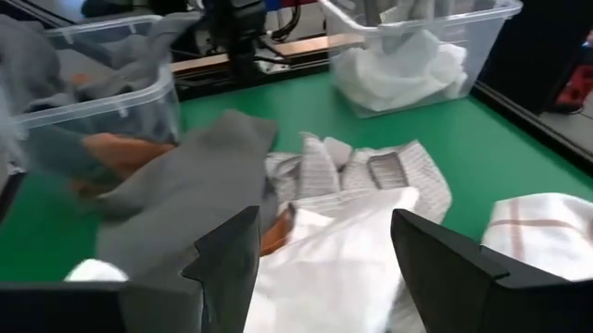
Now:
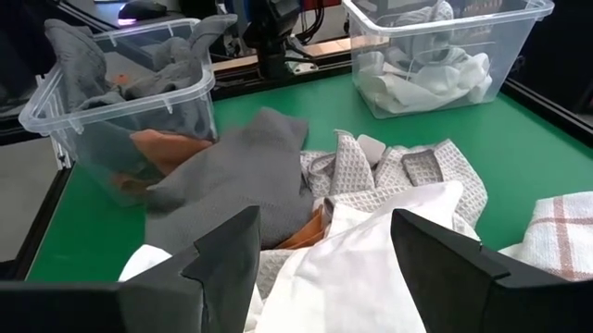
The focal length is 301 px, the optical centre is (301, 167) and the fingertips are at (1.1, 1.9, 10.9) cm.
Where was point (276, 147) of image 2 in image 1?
[240, 150]
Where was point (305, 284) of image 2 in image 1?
[257, 296]
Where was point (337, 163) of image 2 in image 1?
[302, 166]
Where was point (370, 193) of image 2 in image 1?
[334, 197]
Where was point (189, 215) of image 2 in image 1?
[144, 224]
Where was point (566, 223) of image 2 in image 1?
[521, 225]
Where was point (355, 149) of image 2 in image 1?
[320, 152]
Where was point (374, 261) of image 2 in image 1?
[325, 272]
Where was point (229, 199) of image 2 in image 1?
[188, 206]
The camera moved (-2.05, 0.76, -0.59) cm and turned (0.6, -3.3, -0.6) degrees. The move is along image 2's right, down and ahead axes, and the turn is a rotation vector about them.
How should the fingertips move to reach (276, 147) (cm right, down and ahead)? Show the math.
Match in image 1: (240, 150)
Lens distortion: small
With the camera's turn undone = (240, 150) rotated by (-0.6, 3.3, 0.6) degrees = (258, 153)
Shift in x = 258 − 276 = -18 px
Pixels from centre = 258 − 301 = -43 px
Depth = (focal length × move right − pixels from centre × move ahead) / shift = (301 × (-2.05) − (-43) × (-0.59)) / (-18) = (-617.05 − 25.37) / (-18) = -642.42 / (-18) = 35.7 cm
Right of the camera = (x − centre x) × depth / focal length = (276 − 301) × 35.7 / 301 = -3.0 cm
Down from the camera = (y − centre y) × depth / focal length = (147 − 167) × 35.7 / 301 = -2.4 cm
Offset = (right, down, depth) − fingertips = (-3.0, -2.4, 35.7) − (1.1, 1.9, 10.9) = (-4.1, -4.3, 24.8) cm
Would the fingertips close on that exact spot? no
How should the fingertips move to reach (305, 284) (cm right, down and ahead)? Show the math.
Match in image 1: (257, 296)
Lens distortion: small
With the camera's turn undone = (257, 296) rotated by (-0.6, 3.3, 0.6) degrees = (273, 298)
Shift in x = 273 − 305 = -32 px
Pixels from centre = 273 − 301 = -28 px
Depth = (focal length × move right − pixels from centre × move ahead) / shift = (301 × (-2.05) − (-28) × (-0.59)) / (-32) = (-617.05 − 16.52) / (-32) = -633.57 / (-32) = 19.8 cm
Right of the camera = (x − centre x) × depth / focal length = (305 − 301) × 19.8 / 301 = 0.3 cm
Down from the camera = (y − centre y) × depth / focal length = (284 − 167) × 19.8 / 301 = 7.7 cm
Offset = (right, down, depth) − fingertips = (0.3, 7.7, 19.8) − (1.1, 1.9, 10.9) = (-0.8, 5.8, 8.9) cm
Would the fingertips close on that exact spot? no
